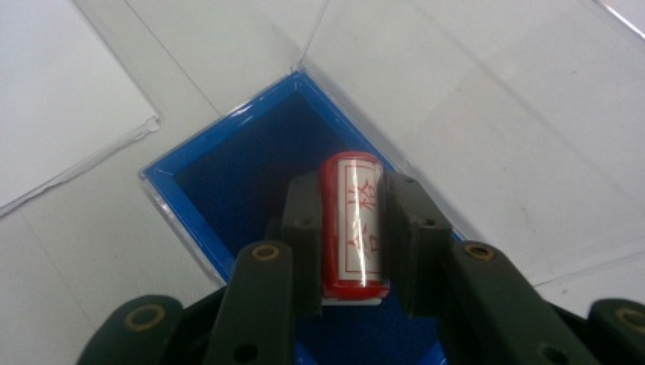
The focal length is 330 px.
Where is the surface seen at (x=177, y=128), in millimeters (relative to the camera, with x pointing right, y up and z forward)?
(-69, 25, 156)

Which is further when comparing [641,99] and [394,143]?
[641,99]

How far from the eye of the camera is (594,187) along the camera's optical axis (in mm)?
170

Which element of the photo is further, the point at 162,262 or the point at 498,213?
the point at 498,213

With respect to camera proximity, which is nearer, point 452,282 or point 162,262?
point 452,282

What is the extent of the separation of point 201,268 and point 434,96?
5.66 inches

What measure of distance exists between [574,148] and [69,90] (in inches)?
10.12

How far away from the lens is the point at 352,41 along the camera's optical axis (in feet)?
0.60

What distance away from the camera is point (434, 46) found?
189 millimetres

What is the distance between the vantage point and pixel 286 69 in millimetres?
174

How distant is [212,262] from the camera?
0.409 feet

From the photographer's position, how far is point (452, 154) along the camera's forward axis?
168 millimetres

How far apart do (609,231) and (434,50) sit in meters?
0.13

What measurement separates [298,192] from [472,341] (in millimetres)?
55

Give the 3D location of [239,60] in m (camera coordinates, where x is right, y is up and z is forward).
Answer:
(-0.043, 0.064, 0.172)

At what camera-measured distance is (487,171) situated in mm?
167

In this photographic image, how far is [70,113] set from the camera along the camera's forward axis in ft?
0.49

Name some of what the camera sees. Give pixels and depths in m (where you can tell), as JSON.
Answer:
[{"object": "shallow blue ink pad tray", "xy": [230, 169], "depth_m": 0.137}, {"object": "clear flat lid", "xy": [489, 114]}]
